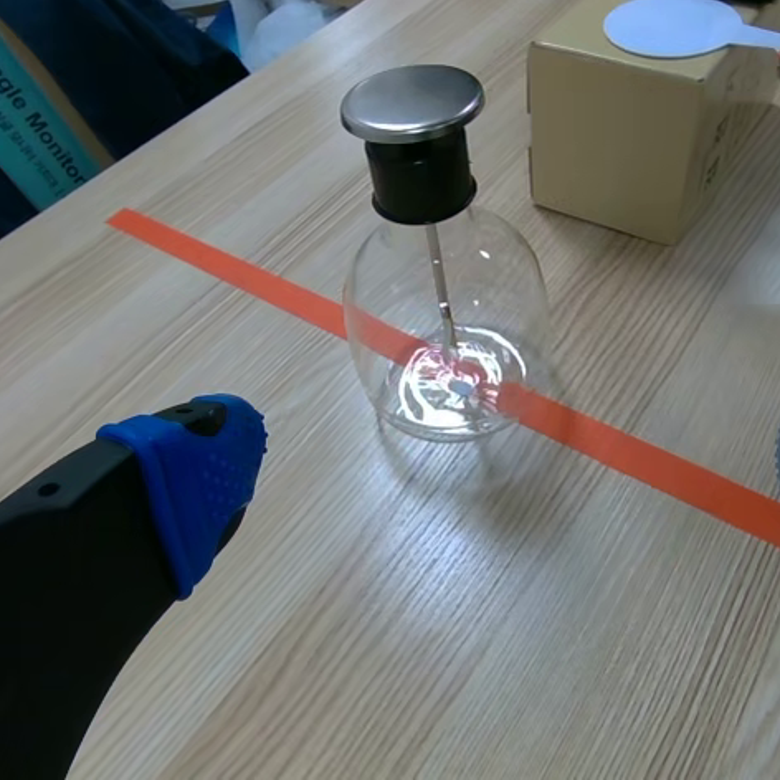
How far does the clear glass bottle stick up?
15.4 cm
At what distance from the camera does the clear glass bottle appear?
25.9 cm
